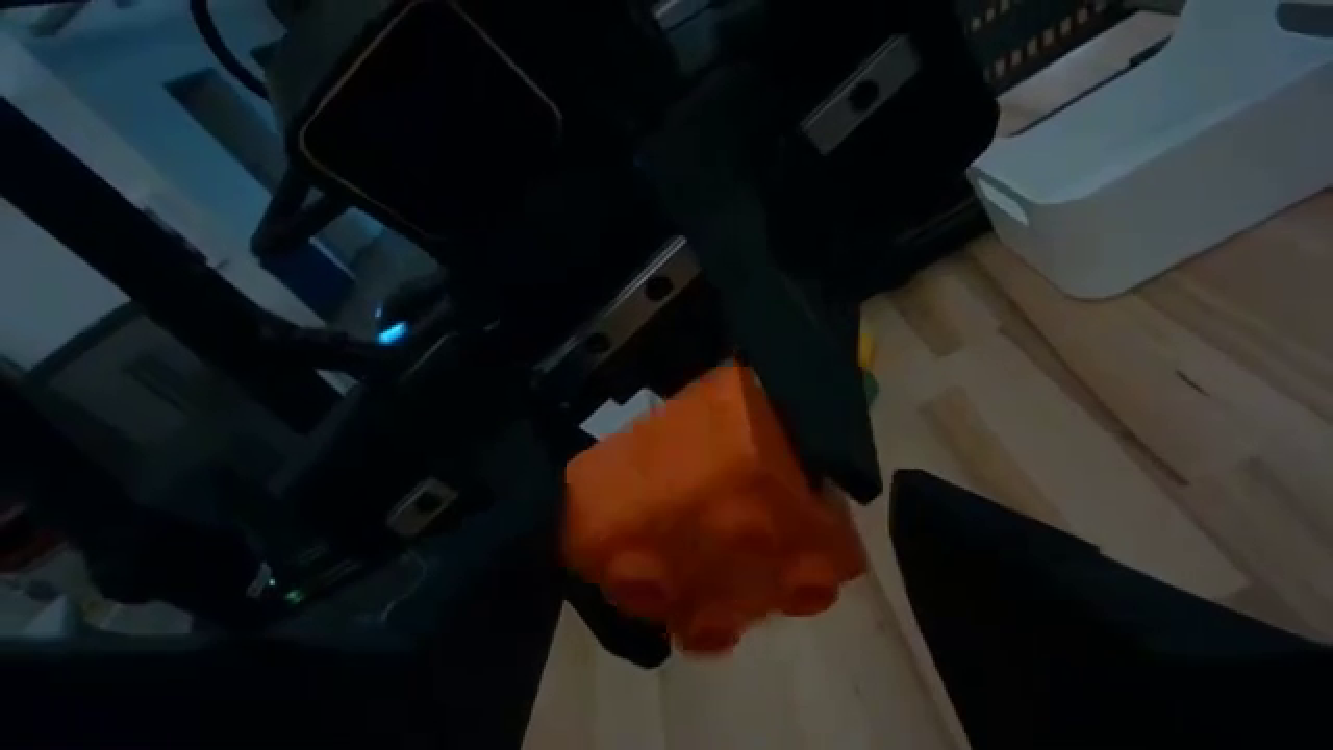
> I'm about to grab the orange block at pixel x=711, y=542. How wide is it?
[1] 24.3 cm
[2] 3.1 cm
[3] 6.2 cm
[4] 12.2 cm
[2]
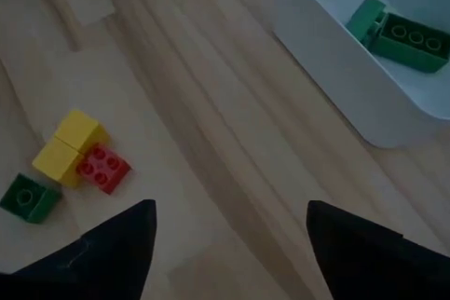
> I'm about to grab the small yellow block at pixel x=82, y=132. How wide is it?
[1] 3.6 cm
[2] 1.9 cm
[1]
